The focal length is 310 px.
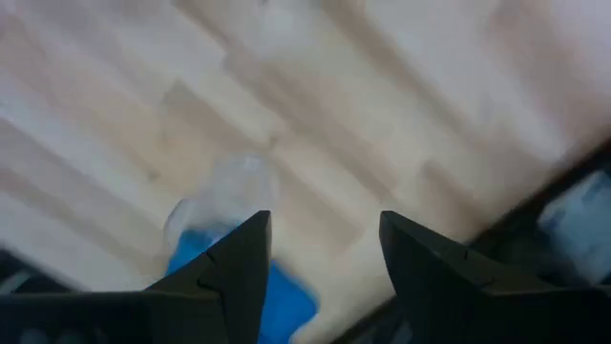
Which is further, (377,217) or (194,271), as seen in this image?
(377,217)

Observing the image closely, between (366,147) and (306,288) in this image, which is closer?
(366,147)

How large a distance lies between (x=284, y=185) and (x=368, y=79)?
11.7cm

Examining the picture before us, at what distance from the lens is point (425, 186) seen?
0.916ft

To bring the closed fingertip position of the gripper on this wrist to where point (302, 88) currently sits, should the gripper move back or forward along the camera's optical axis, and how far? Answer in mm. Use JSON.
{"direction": "forward", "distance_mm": 140}

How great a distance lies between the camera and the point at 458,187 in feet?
0.914

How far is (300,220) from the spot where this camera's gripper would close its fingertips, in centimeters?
19.1

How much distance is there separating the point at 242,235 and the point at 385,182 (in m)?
0.216

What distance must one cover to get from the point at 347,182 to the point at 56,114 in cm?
26.0

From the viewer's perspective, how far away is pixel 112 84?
0.253 m

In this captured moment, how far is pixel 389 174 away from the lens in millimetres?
276

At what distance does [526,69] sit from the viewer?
238 millimetres

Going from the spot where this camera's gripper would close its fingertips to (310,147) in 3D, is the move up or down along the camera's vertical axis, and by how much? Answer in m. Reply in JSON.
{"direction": "up", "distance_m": 0.038}

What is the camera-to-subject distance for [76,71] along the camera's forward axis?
0.821ft

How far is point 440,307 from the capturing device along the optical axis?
72 millimetres

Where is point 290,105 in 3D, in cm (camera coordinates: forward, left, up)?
(25.5, 1.1, 5.3)

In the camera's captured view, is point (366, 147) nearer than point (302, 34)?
No

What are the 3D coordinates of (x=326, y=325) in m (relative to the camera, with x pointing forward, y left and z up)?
(0.349, -0.025, -0.174)

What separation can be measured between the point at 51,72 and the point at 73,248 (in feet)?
0.592

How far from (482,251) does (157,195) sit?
0.305m

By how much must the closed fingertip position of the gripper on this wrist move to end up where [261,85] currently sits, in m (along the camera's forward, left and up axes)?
(0.141, 0.045, 0.087)

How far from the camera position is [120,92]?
0.256 meters

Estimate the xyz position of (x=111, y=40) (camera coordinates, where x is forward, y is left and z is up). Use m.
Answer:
(0.240, 0.151, 0.101)

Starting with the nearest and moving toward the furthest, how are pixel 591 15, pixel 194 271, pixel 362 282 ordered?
pixel 194 271
pixel 591 15
pixel 362 282

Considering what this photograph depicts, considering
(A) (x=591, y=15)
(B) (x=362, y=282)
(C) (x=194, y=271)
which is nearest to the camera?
(C) (x=194, y=271)

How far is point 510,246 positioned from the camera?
0.258 m

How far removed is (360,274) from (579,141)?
226 millimetres
